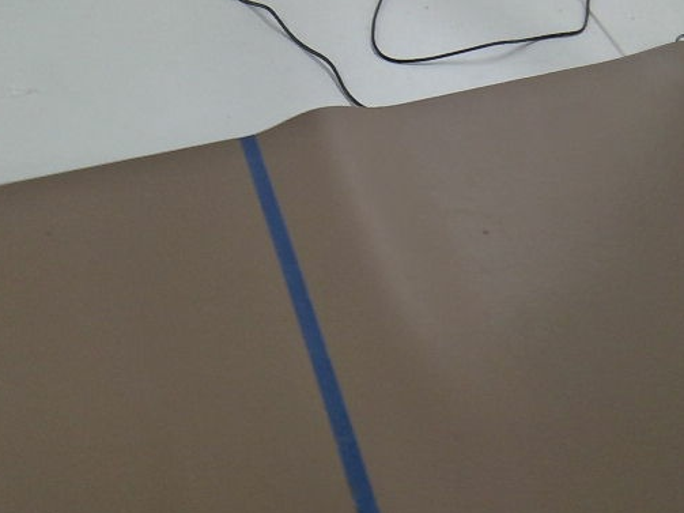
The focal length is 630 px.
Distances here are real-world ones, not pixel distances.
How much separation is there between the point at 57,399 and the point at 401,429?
171mm

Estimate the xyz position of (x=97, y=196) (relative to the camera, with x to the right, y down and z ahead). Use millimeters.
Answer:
(-145, -35, 385)

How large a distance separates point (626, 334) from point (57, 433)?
0.303 metres

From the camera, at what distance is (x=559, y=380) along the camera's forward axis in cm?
33.3

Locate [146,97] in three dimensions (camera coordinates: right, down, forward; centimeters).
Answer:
(-17.1, -13.9, 57.2)

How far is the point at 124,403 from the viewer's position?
1.042ft

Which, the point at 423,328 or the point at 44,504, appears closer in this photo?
the point at 44,504

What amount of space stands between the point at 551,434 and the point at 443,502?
0.067 m

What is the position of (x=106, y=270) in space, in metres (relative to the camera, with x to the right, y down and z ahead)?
(-0.130, 0.008, 0.358)

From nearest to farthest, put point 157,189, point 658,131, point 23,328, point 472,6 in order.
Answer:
point 23,328, point 157,189, point 658,131, point 472,6

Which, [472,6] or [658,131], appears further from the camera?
[472,6]

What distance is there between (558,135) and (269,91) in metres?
0.271

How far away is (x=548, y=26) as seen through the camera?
661mm

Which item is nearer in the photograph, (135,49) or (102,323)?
(102,323)

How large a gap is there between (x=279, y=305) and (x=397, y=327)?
66 millimetres

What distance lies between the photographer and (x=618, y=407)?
325mm

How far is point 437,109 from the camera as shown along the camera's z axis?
17.25 inches

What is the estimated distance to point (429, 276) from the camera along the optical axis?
36.5 cm

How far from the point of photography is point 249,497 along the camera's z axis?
0.968 ft

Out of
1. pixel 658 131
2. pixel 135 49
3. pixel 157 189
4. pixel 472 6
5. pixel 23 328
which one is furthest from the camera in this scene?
pixel 472 6

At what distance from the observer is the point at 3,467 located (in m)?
0.299

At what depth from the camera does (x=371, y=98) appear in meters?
0.589

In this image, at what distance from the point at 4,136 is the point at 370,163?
0.325 m
